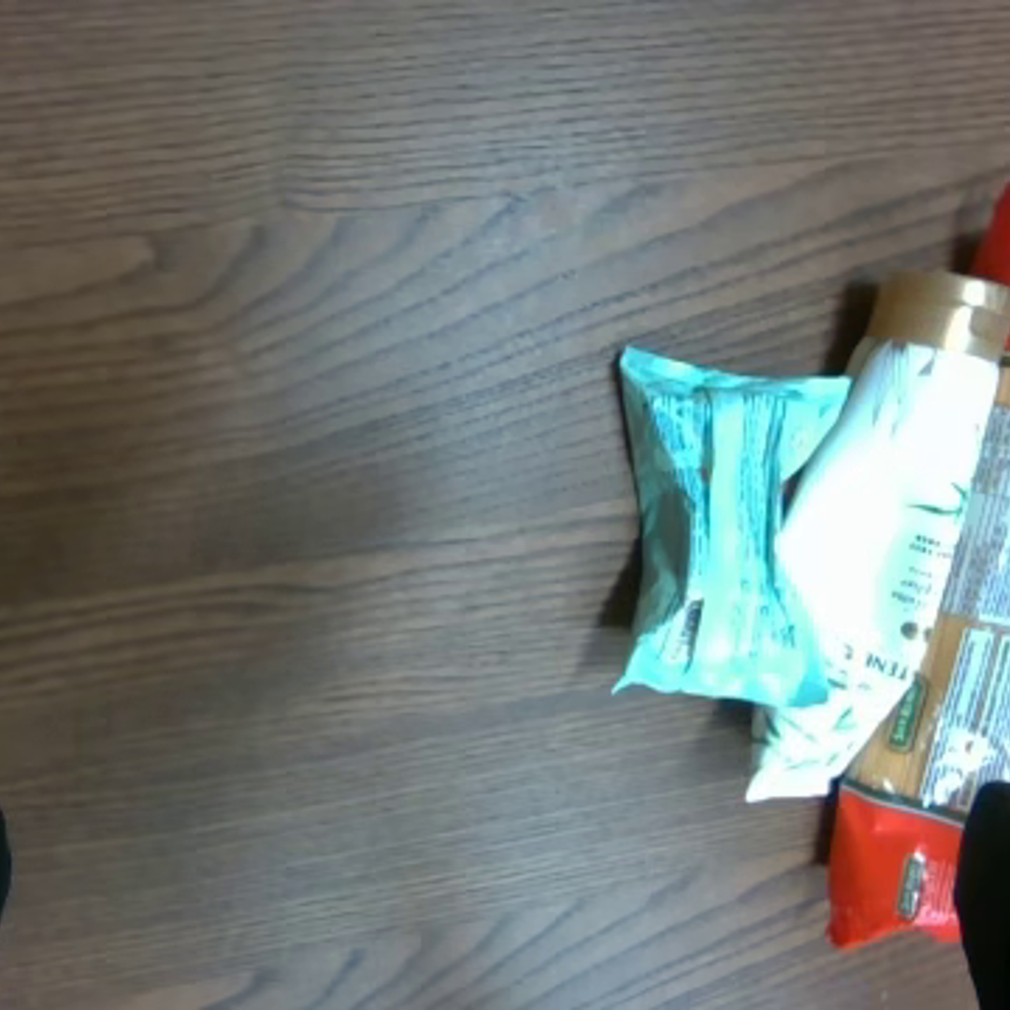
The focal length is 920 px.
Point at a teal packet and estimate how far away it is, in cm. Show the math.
Location: (725, 430)
Opposite edges: (711, 698), (734, 376)
Apparent size = √((734 − 711)² + (698 − 376)²) = 323 px
Actual size ≈ 12.0 cm
Distance from the camera = focal length × actual size / apparent size = 920 × 12.0 / 323 = 34.2 cm
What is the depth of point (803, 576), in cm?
33.7
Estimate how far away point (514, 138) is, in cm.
33.4
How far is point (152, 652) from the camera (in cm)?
34.0
